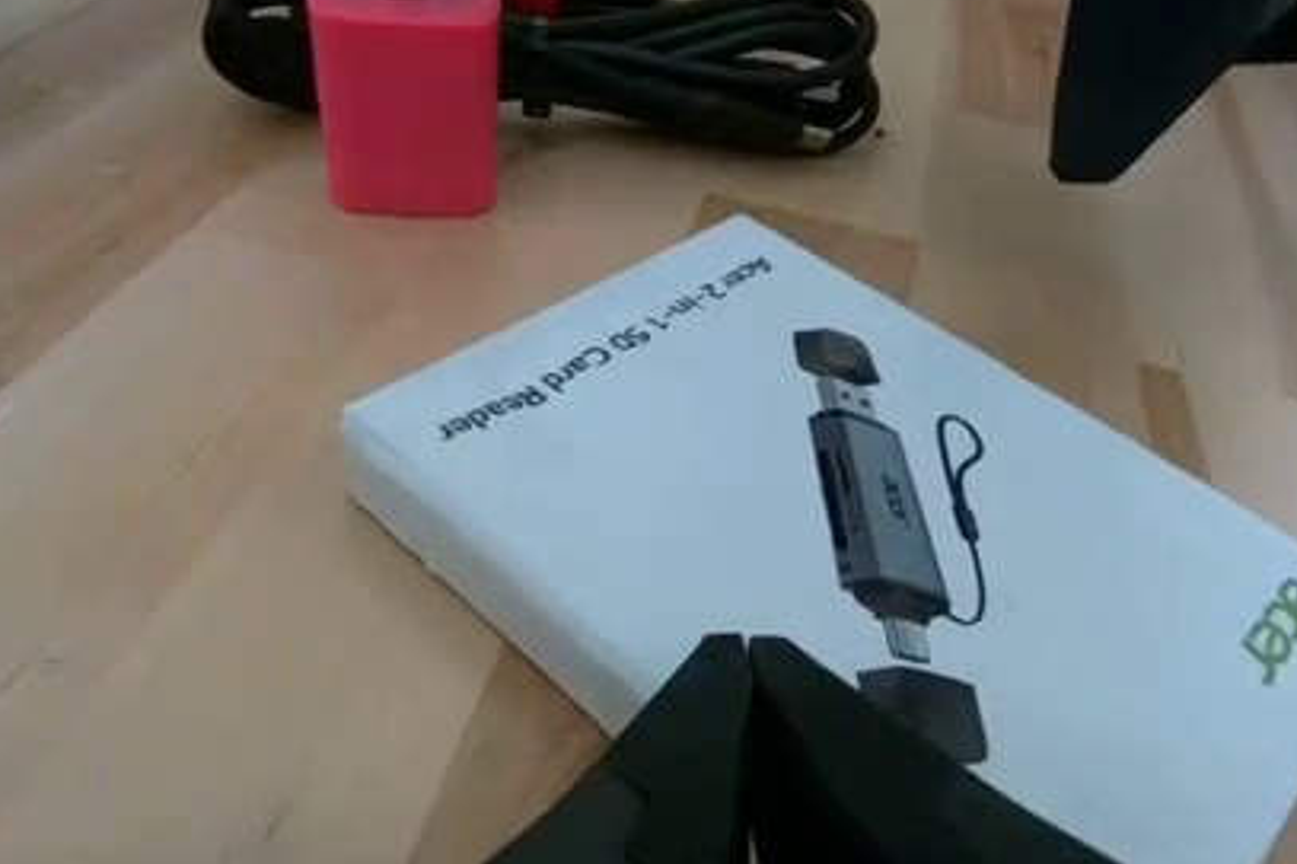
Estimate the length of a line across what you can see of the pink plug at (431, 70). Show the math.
True size ≈ 3.2 cm
Endpoints: (317, 70), (495, 70)
Size in the image = 495 - 317 = 178 px
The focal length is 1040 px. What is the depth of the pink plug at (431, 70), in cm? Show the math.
Depth = focal length * true size / size in the image = 1040 * 3.2 / 178 = 18.7 cm
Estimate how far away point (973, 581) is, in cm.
13.8
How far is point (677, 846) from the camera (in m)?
0.063
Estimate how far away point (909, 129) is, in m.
0.266
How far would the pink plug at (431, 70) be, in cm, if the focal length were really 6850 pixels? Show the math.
Depth = focal length * true size / size in the image = 6850 * 3.2 / 178 = 123.1 cm
